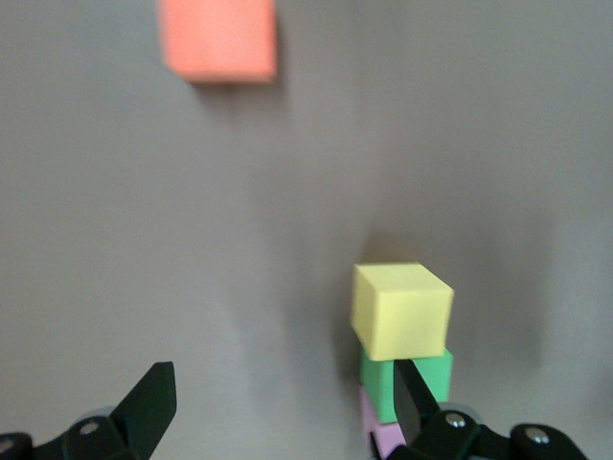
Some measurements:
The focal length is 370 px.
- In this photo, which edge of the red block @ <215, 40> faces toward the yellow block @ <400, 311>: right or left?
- right
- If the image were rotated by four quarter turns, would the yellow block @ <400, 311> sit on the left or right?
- right
